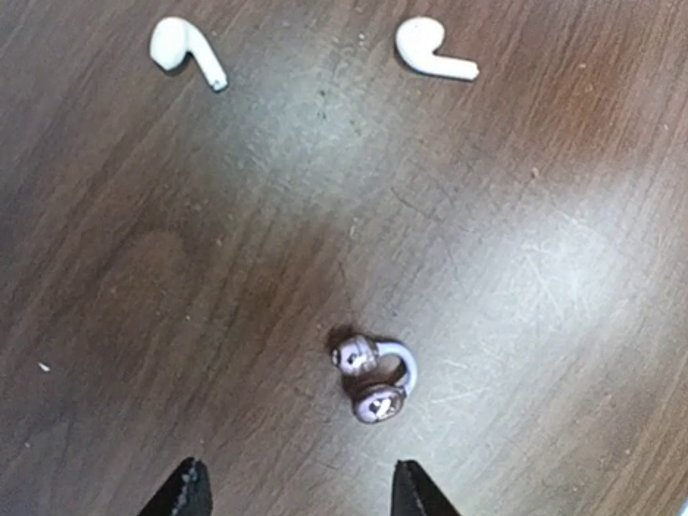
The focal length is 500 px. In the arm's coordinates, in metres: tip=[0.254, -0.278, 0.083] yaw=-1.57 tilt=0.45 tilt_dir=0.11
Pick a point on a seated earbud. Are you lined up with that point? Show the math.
Seated earbud: at (359, 353)
Going straight down, the gripper lands at: (311, 384)
Gap right in the picture: about 0.016 m
Gap up in the picture: about 0.013 m
Picture right, in the arm's axes = (cos(yaw), sin(yaw)) = (cos(-1.57), sin(-1.57)) = (0.001, -1.000)
Picture up, in the arm's axes = (-sin(yaw), cos(yaw)) = (1.000, 0.001)
Move = gap right * picture right + gap up * picture up = 0.016 * (0.001, -1.000) + 0.013 * (1.000, 0.001) = (0.013, -0.016) m
Target = tip + move = (0.254, -0.278) + (0.013, -0.016) = (0.267, -0.294) m
Length of the move = sqrt(0.013^2 + (-0.016)^2) = 0.021 m
Lined up (within 0.02 m)? 0.021 >= 0.02, so no
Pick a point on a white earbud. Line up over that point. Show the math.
White earbud: at (175, 37)
Going straight down, the gripper lands at: (311, 384)
Gap right in the picture: about -0.046 m
Gap up in the picture: about 0.120 m
Picture right, in the arm's axes = (cos(yaw), sin(yaw)) = (cos(-1.57), sin(-1.57)) = (0.001, -1.000)
Picture up, in the arm's axes = (-sin(yaw), cos(yaw)) = (1.000, 0.001)
Move = gap right * picture right + gap up * picture up = -0.046 * (0.001, -1.000) + 0.120 * (1.000, 0.001) = (0.120, 0.046) m
Target = tip + move = (0.254, -0.278) + (0.120, 0.046) = (0.374, -0.232) m
Length of the move = sqrt(0.120^2 + 0.046^2) = 0.129 m
Lined up before the move (within 0.02 m)? 0.129 >= 0.02, so no
